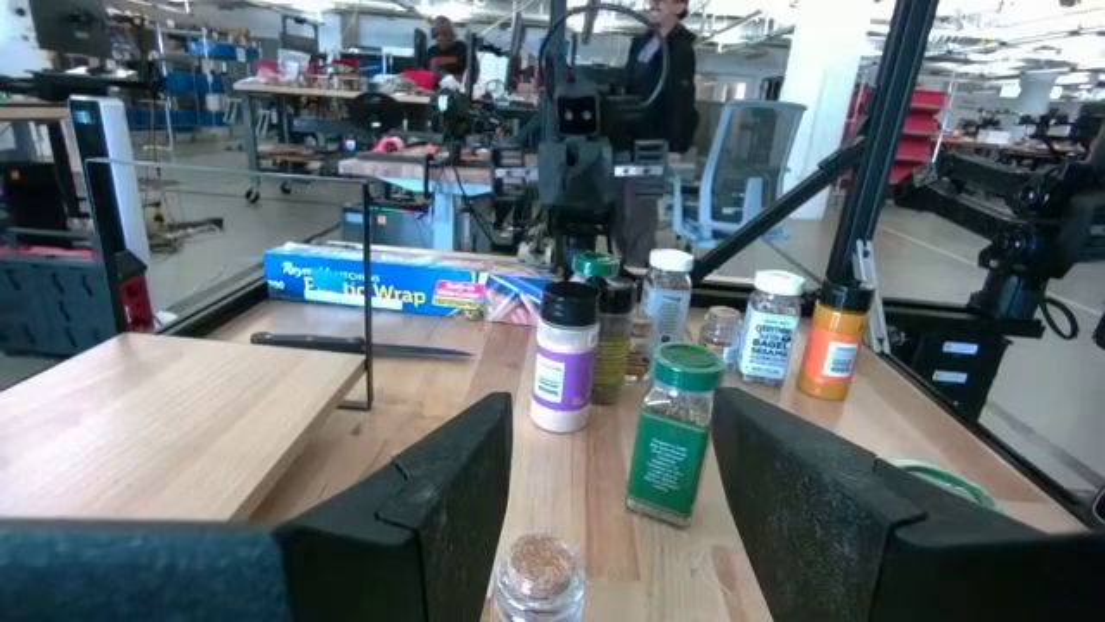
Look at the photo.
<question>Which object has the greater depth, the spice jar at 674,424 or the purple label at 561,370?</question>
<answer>the purple label</answer>
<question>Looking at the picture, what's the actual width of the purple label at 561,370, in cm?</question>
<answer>4.2cm</answer>
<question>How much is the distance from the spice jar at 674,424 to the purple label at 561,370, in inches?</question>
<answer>4.6in</answer>
